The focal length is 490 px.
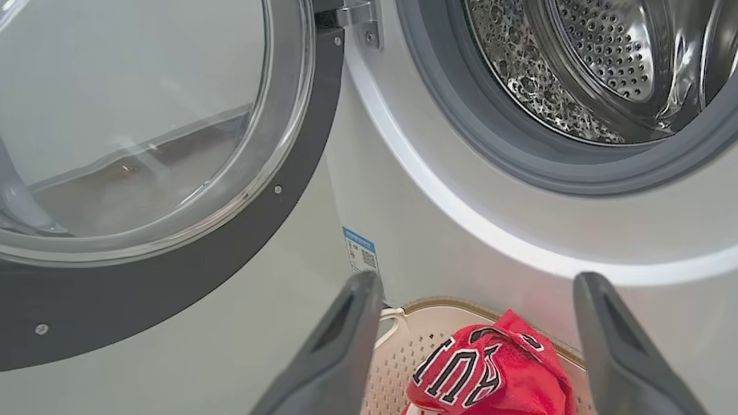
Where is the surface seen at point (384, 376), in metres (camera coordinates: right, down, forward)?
(0.017, 0.178, 0.514)

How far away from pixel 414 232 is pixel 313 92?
0.188 m

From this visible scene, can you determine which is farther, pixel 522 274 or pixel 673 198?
pixel 522 274

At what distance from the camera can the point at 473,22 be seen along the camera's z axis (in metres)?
0.477

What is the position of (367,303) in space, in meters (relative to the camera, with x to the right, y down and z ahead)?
(0.000, 0.017, 0.090)

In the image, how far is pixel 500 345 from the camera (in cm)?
39.3

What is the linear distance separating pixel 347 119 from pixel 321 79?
0.298ft

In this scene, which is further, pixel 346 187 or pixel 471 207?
pixel 346 187

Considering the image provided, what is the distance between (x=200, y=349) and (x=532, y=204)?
1.648ft

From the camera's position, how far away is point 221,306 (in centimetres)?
77.2

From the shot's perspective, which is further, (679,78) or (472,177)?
(679,78)

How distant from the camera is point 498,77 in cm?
48.5

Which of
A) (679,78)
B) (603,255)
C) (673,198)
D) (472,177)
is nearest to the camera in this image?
(673,198)

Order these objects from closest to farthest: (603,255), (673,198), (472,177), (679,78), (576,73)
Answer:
(673,198) → (603,255) → (472,177) → (679,78) → (576,73)

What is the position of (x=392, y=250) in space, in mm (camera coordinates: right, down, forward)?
(30, 53, 609)

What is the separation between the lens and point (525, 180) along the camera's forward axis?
1.406ft

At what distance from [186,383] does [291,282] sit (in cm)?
20.8

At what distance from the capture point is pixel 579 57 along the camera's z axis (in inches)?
27.12

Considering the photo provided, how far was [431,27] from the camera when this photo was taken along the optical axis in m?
0.444

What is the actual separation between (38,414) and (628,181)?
720mm

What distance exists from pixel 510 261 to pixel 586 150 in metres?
0.126

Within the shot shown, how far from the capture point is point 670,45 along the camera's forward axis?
1.952 feet

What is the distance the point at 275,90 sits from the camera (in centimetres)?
44.3
